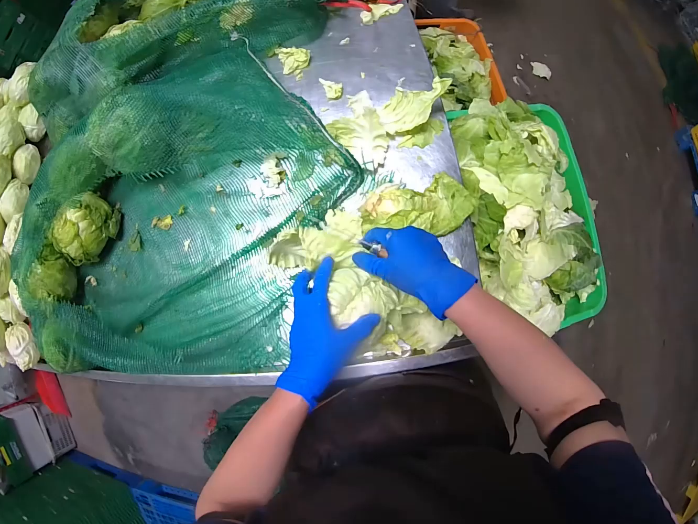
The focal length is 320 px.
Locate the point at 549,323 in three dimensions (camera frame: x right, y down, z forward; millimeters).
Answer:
(470, 150, 646)

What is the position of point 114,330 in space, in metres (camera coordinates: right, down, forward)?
(-0.434, 0.131, 0.473)

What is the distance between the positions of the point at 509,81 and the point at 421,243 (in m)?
1.668

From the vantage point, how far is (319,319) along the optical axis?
376mm

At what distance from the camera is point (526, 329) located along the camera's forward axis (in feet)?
0.989

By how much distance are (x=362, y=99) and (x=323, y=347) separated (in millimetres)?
415

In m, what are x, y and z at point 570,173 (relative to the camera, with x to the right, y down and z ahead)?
(0.640, -0.252, 0.748)

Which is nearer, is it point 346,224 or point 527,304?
point 346,224

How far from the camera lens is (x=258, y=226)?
0.532 meters

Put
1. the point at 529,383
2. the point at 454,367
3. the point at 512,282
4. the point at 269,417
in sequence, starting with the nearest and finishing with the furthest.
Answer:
1. the point at 529,383
2. the point at 269,417
3. the point at 454,367
4. the point at 512,282

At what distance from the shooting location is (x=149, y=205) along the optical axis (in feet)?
1.802

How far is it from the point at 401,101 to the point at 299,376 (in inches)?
18.50

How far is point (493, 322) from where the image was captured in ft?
1.039

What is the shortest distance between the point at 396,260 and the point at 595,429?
11.44 inches

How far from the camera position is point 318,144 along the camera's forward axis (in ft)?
1.724

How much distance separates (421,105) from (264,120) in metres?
0.270

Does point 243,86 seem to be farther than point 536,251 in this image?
No

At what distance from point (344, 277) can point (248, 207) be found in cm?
24.0

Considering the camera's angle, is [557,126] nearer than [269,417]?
No

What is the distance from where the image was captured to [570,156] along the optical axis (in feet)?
2.401

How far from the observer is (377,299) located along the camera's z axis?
16.12 inches

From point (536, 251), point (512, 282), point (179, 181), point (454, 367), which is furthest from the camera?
point (536, 251)

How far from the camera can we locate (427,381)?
41.5cm
